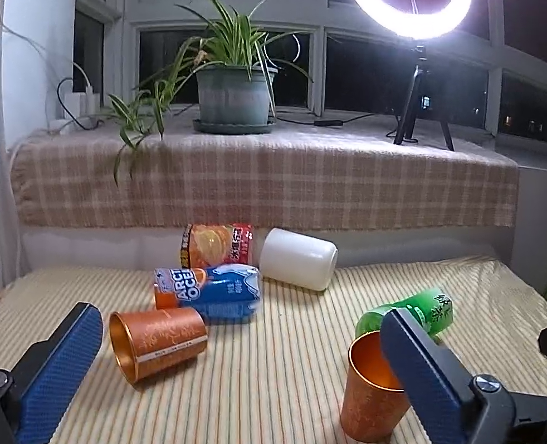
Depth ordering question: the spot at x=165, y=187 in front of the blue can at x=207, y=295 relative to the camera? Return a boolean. False
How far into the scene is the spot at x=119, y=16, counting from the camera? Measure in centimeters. 93.6
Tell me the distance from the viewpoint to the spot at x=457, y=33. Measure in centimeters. 116.4
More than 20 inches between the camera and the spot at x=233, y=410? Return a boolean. False
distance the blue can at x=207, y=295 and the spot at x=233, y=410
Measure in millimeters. 137
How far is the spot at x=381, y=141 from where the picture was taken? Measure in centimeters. 57.3
